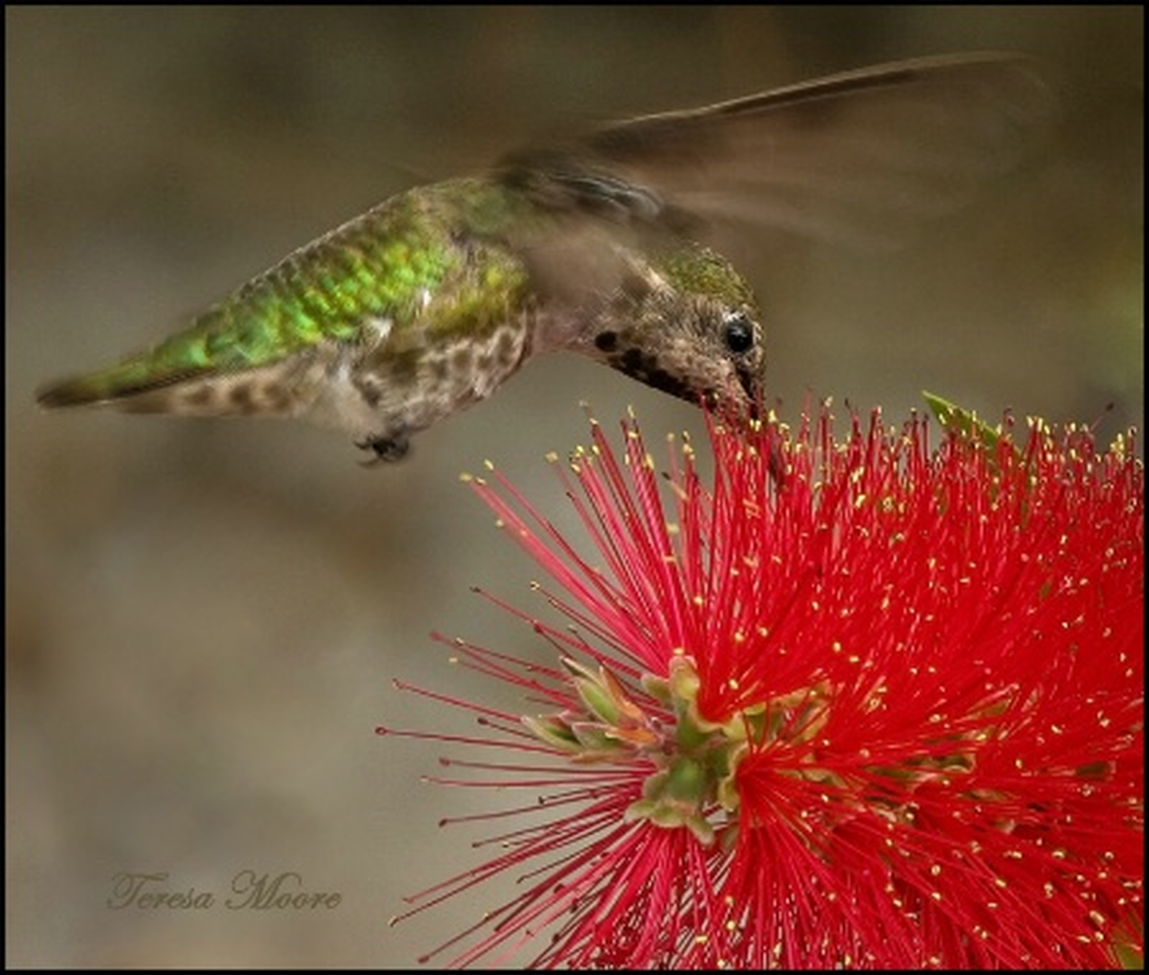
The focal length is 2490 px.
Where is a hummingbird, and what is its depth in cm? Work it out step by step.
Location: (583, 253)
Opposite edges: (39, 399), (1050, 100)
Apparent size = sqrt((1050 - 39)^2 + (399 - 100)^2) = 1054 px
True size ≈ 9.6 cm
Distance = focal length * true size / apparent size = 2490 * 9.6 / 1054 = 22.7 cm
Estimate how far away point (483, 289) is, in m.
0.232
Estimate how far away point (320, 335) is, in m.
0.239
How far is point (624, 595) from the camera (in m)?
0.219
